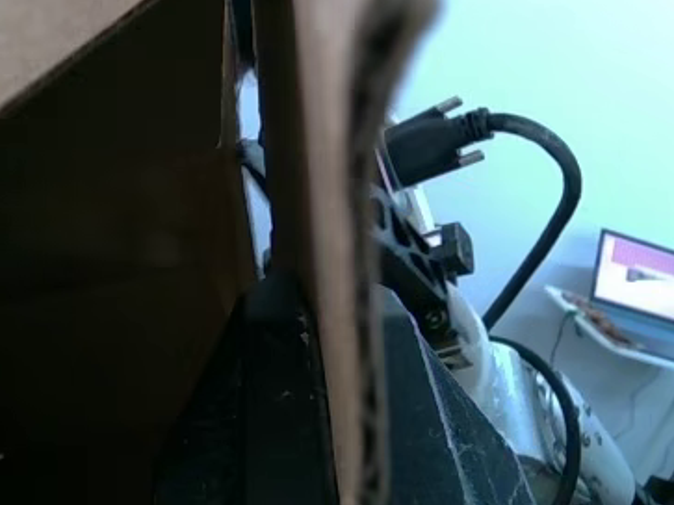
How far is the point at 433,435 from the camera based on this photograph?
0.068 metres

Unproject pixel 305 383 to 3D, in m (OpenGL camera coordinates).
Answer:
(-0.003, -0.013, -0.071)

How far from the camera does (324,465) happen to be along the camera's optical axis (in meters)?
0.064

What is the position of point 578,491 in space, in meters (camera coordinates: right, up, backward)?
(0.103, -0.103, -0.332)

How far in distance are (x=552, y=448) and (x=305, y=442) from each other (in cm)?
27.7

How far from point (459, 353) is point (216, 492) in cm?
20.6

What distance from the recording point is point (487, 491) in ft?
0.226

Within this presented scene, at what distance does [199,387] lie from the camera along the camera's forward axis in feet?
0.236

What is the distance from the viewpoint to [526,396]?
32.2cm

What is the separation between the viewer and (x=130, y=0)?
6.2cm

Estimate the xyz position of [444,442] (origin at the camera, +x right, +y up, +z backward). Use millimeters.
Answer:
(9, -17, -68)

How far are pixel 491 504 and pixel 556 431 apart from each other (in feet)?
0.895

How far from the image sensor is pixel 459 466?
67 mm

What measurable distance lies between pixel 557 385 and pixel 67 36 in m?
0.305

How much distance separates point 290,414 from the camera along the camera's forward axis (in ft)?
0.223

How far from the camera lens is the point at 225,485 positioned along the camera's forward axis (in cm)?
6.2

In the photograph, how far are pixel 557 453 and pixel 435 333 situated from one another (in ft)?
0.378
